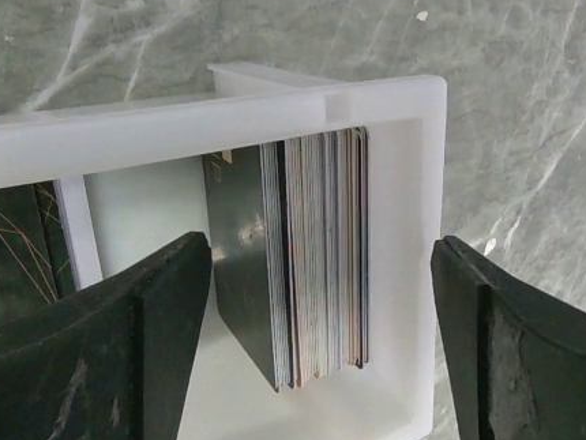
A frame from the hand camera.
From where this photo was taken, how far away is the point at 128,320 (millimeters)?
It's about 97 mm away.
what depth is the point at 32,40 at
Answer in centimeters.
About 16.2 cm.
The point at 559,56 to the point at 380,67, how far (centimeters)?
They're about 11.7 cm apart.
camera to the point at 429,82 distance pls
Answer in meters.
I'd estimate 0.139 m.
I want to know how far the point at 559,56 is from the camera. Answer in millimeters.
Estimated at 267 mm.
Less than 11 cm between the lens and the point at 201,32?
nope
